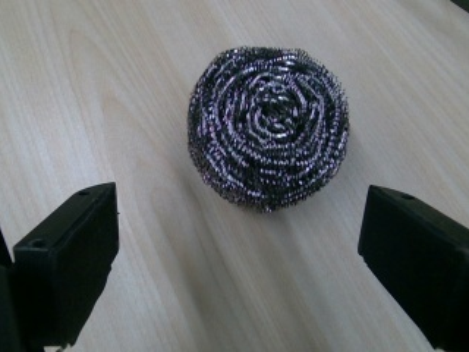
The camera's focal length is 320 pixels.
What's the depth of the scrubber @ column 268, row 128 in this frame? 0.109 metres
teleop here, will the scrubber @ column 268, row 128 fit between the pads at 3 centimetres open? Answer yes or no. no
